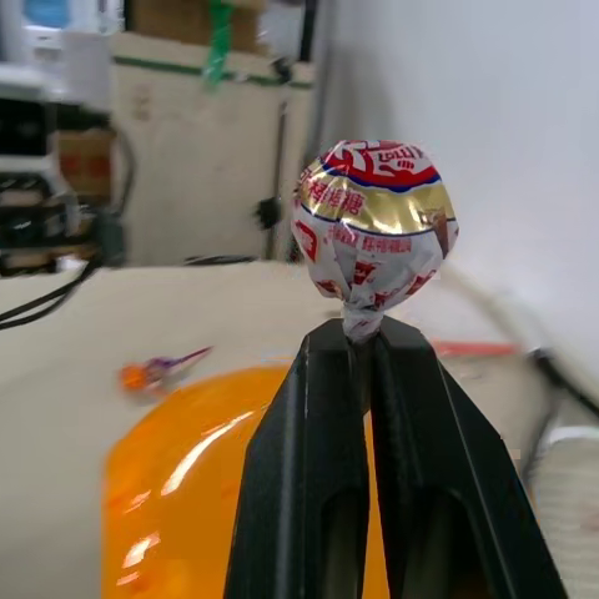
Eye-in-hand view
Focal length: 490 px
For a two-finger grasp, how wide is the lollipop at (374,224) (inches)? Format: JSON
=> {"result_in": 1.1}
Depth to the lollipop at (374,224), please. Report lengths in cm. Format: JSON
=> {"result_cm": 7.8}
